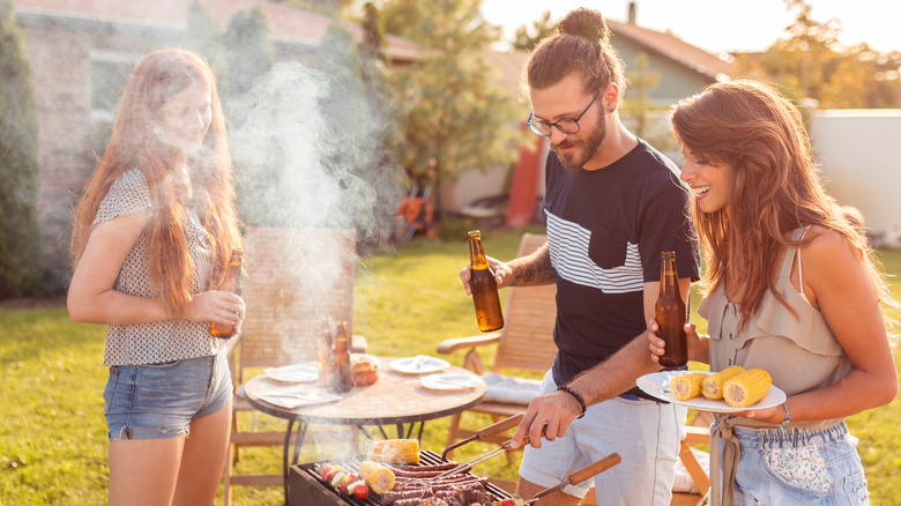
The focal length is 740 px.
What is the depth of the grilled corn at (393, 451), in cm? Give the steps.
Endpoints: (367, 451), (419, 451)
Actual size ≈ 19.3 cm
Size in pixels = 419 - 367 = 52 px
Depth = focal length · actual size / size in pixels = 740 · 19.3 / 52 = 274.7 cm
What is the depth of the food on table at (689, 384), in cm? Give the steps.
Endpoints: (672, 395), (707, 376)
Actual size ≈ 11.2 cm
Size in pixels = √((707 - 672)² + (395 - 376)²) = 40 px
Depth = focal length · actual size / size in pixels = 740 · 11.2 / 40 = 207.2 cm
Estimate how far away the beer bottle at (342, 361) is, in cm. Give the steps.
Endpoints: (342, 321), (342, 392)
Actual size ≈ 35.9 cm
Size in pixels = 392 - 321 = 71 px
Depth = focal length · actual size / size in pixels = 740 · 35.9 / 71 = 374.2 cm
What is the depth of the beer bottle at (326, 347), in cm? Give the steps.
Endpoints: (327, 317), (325, 386)
Actual size ≈ 35.4 cm
Size in pixels = √((327 - 325)² + (386 - 317)²) = 69 px
Depth = focal length · actual size / size in pixels = 740 · 35.4 / 69 = 379.7 cm
